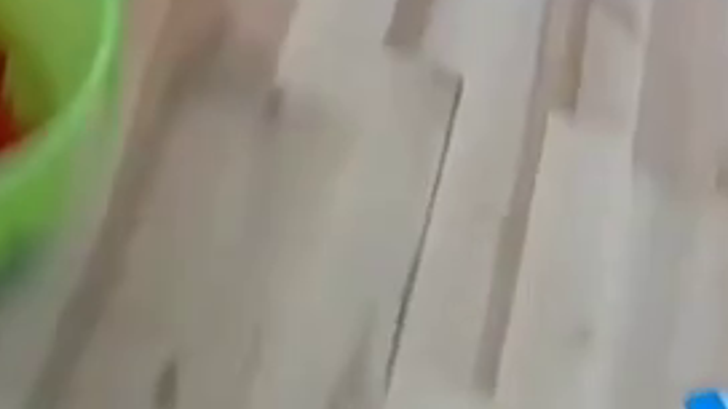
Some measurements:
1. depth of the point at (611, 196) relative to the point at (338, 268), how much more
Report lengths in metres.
0.064m
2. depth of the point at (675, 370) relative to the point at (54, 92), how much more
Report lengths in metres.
0.078m
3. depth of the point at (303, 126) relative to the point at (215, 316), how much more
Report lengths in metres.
0.059m
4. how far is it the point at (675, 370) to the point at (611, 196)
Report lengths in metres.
0.086m
